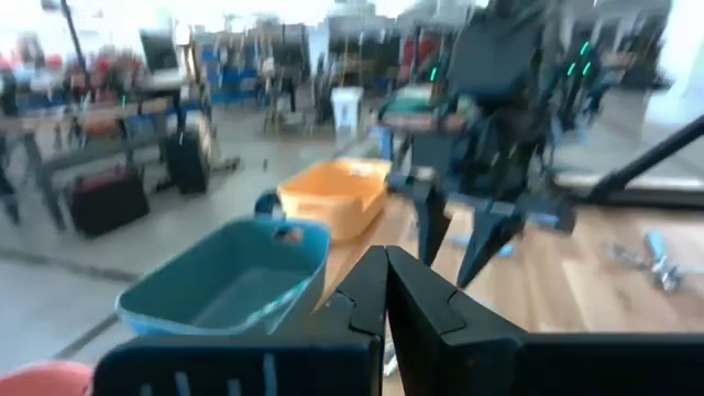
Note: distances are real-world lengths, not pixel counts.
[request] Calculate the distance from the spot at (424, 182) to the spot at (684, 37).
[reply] approx. 17.1 feet
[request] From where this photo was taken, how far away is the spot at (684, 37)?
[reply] approx. 12.5 feet
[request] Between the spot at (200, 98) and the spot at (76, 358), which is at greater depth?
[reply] the spot at (200, 98)
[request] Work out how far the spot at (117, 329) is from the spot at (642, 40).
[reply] approx. 18.0 feet
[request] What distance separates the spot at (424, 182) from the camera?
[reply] approx. 1.2 feet
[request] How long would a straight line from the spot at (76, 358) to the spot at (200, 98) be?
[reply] approx. 11.5 feet
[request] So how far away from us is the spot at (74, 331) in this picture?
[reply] approx. 5.5 feet
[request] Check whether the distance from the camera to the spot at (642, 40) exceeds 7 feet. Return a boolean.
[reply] true
